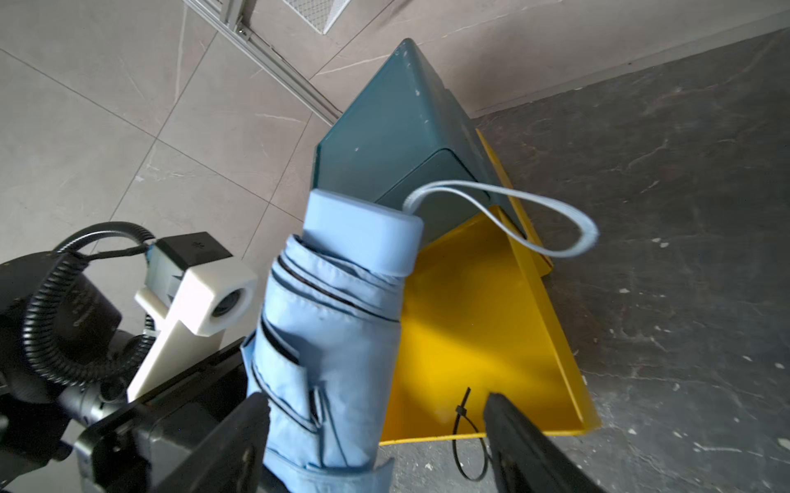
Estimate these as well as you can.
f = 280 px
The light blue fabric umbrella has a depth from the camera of 12 cm.
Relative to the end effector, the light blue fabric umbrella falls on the left.
